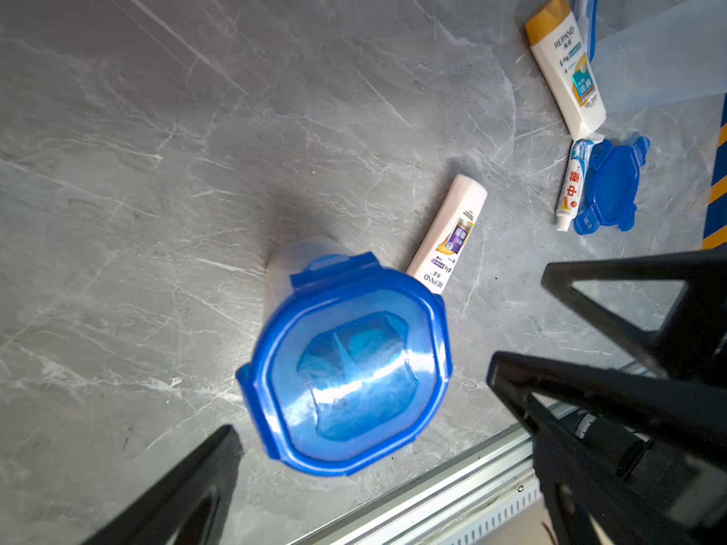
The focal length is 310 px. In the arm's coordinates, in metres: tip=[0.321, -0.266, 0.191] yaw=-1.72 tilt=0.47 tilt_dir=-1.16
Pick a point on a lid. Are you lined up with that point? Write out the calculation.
Lid: pixel (349, 363)
Spot straight below the gripper: (363, 392)
Offset right in the image ≈ -0.005 m
Offset up in the image ≈ 0.012 m
Image right, in the arm's axes = (cos(yaw), sin(yaw)) = (cos(-1.72), sin(-1.72)) = (-0.149, -0.989)
Image up, in the arm's axes = (-sin(yaw), cos(yaw)) = (0.989, -0.149)
Move = offset right · image right + offset up · image up = -0.005 · (-0.149, -0.989) + 0.012 · (0.989, -0.149) = (0.013, 0.003) m
Goal = tip + move = (0.321, -0.266) + (0.013, 0.003) = (0.334, -0.263) m
Length of the move = √(0.013² + 0.003²) = 0.013 m
Lined up (within 0.02 m)? 0.013 < 0.02, so yes
